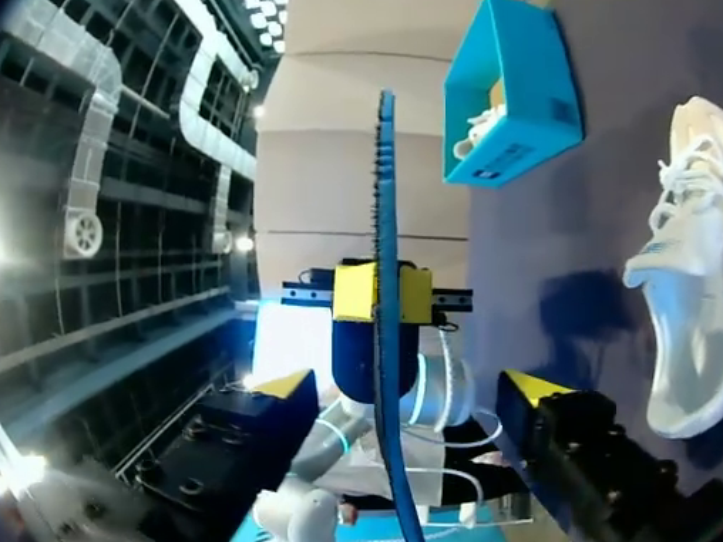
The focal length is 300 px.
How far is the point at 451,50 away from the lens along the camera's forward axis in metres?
1.750

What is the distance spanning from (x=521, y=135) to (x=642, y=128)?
0.634 ft

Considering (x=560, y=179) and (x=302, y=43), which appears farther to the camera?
(x=302, y=43)

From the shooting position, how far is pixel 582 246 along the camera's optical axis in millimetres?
355

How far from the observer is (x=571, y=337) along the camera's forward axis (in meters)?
0.373

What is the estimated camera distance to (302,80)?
1792 mm

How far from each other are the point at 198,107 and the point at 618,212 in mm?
7150

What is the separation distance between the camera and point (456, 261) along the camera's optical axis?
6.488ft

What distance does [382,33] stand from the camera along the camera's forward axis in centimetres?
170.9

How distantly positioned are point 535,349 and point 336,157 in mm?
1654

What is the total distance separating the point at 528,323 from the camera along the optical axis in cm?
51.5

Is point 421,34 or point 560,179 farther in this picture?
point 421,34

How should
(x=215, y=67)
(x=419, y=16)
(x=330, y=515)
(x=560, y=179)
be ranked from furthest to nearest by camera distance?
(x=215, y=67) → (x=419, y=16) → (x=560, y=179) → (x=330, y=515)

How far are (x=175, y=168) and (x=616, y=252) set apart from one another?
725.0 cm

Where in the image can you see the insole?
(386, 339)

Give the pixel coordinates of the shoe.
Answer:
[709, 269]

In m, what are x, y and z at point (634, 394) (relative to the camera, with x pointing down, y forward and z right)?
(0.155, 0.223, 0.315)

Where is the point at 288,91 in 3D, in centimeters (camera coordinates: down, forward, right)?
(-122.3, 177.5, -55.3)

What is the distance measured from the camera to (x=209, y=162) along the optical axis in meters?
6.445
